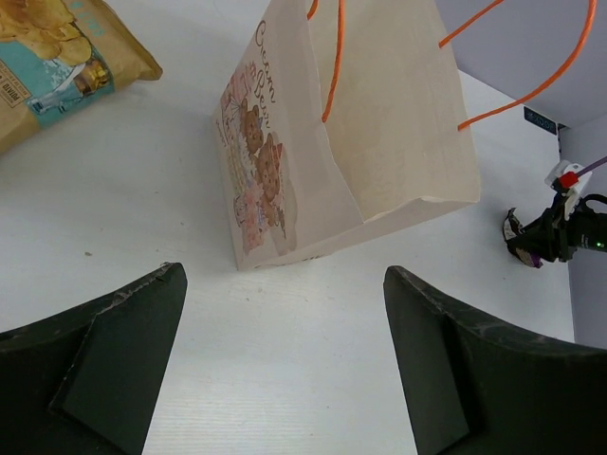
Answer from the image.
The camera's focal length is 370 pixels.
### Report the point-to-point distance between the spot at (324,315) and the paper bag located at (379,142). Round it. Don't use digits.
Twenty-four centimetres

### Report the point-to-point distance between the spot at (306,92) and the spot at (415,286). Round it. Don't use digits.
Eighteen centimetres

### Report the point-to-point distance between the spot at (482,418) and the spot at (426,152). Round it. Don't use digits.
Twenty-nine centimetres

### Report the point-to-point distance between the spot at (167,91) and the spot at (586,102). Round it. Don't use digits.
Eighty-five centimetres

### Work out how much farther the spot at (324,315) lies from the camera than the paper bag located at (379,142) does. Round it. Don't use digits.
Twelve centimetres

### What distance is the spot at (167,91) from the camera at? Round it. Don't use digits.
Forty-eight centimetres

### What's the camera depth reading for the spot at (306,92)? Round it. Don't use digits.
Twenty-five centimetres

